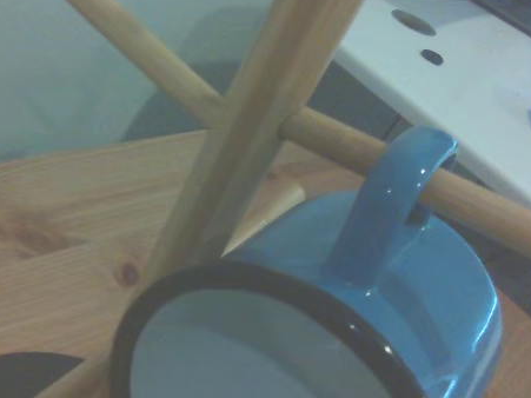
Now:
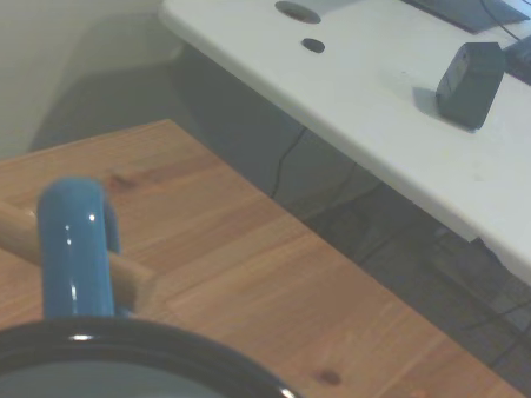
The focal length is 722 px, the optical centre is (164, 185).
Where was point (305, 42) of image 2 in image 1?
[424, 54]
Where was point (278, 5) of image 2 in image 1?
[394, 13]
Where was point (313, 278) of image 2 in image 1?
hidden
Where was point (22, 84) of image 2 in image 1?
[134, 65]
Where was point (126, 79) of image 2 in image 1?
[227, 71]
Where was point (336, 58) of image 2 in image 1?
[454, 72]
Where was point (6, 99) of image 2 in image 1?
[117, 78]
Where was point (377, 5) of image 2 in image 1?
[485, 24]
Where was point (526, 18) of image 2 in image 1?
out of view
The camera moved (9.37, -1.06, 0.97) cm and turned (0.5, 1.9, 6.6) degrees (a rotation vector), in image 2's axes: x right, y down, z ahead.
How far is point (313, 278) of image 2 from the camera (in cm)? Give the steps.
Match in image 1: hidden, so can't triangulate
Depth by eye ≈ 54.6 cm
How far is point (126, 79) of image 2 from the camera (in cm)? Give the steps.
Match in image 1: (227, 71)
Lens distortion: small
With the camera's turn undone = (227, 71) rotated by (-0.5, -1.9, -6.6) degrees = (190, 73)
Parallax in x = 190 - 126 = 64 px
Pixels from centre = 190 - 164 = 26 px
Depth = (focal length * move right - pixels from centre * move ahead) / parallax = (722 * 9.37 - 26 * 0.97) / 64 = (6765.14 - 25.22) / 64 = 6739.92 / 64 = 105.3 cm
